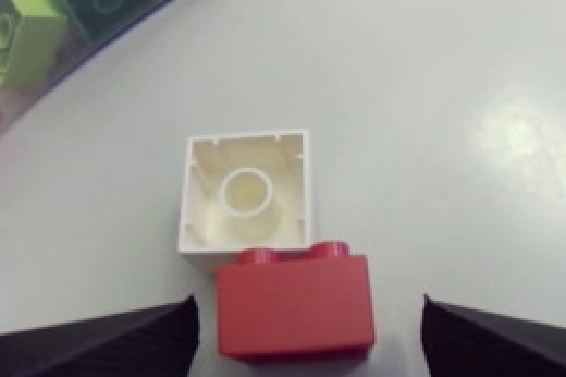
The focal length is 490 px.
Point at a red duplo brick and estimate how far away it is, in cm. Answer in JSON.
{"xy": [294, 301], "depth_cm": 9.9}
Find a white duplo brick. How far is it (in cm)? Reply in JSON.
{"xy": [247, 192], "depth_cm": 12.0}
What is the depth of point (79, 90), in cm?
16.7
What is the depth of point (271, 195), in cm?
11.7
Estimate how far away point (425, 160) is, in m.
0.14
